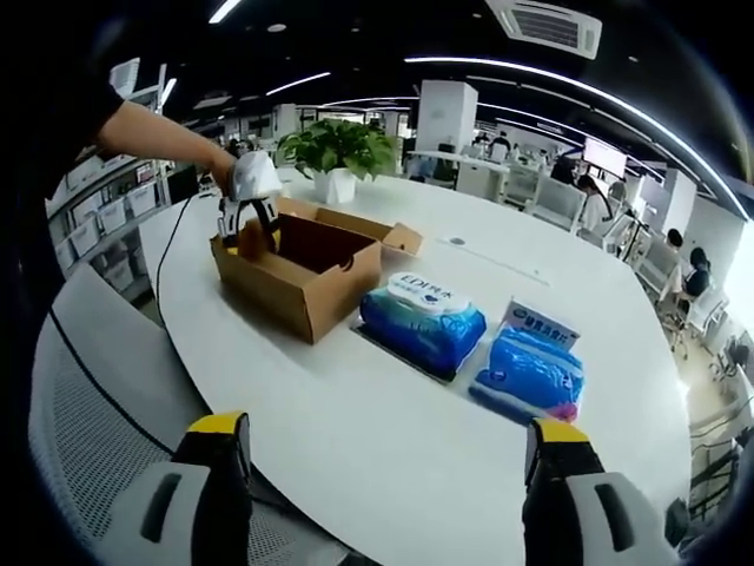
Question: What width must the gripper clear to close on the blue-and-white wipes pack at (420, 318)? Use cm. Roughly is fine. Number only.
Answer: 10

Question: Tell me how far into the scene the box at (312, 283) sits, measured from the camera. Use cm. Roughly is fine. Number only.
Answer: 27

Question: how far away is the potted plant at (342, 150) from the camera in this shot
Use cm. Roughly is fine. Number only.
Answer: 65

